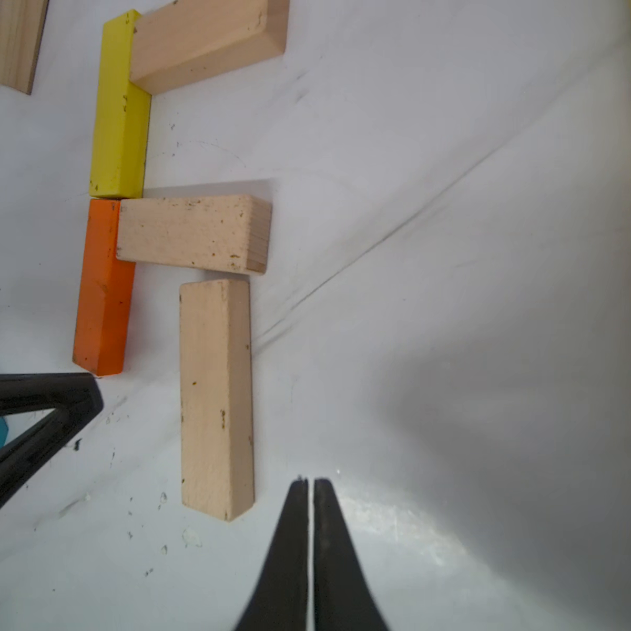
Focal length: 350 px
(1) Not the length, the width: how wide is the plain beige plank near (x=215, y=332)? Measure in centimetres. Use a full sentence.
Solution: Side to side, the width of the plain beige plank near (x=215, y=332) is about 3.0 centimeters.
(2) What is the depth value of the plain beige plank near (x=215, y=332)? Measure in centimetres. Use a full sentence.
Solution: From where the picture was taken, the plain beige plank near (x=215, y=332) is about 14.3 centimeters away.
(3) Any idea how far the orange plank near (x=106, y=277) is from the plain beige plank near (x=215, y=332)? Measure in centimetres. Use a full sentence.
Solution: The distance from the orange plank near (x=106, y=277) to the plain beige plank near (x=215, y=332) is 8.4 centimeters.
